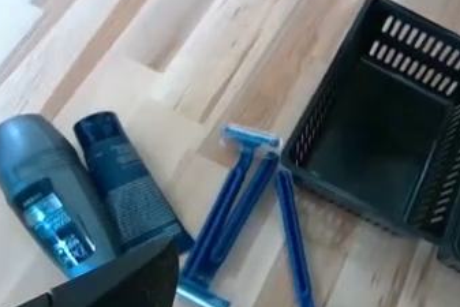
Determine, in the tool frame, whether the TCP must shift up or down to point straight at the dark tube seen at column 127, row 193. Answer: Down.
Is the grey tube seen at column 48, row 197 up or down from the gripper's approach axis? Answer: Down.
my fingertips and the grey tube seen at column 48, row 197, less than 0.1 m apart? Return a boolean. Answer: False
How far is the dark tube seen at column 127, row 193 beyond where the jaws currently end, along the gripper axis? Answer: 15.7 cm.
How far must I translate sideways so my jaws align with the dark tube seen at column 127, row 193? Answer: 11.4 cm left.
